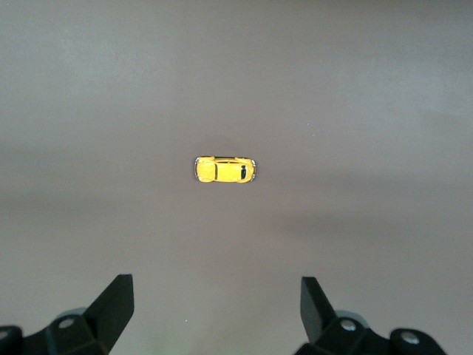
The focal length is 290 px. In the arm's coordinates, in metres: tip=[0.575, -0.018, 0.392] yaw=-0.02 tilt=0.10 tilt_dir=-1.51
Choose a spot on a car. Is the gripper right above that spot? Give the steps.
Car: at (224, 170)
Spot straight below the gripper: (228, 169)
Offset right in the picture ≈ -0.007 m
Offset up in the picture ≈ -0.001 m
Picture right, in the arm's axes = (cos(yaw), sin(yaw)) = (cos(-0.02), sin(-0.02)) = (1.000, -0.020)
Picture up, in the arm's axes = (-sin(yaw), cos(yaw)) = (0.020, 1.000)
Move = offset right · picture right + offset up · picture up = -0.007 · (1.000, -0.020) + (-0.001) · (0.020, 1.000) = (-0.007, -0.001) m
Target = tip + move = (0.575, -0.018) + (-0.007, -0.001) = (0.568, -0.019) m
Length of the move = √((-0.007)² + (-0.001)²) = 0.007 m
Lined up (within 0.02 m)? 0.007 < 0.02, so yes
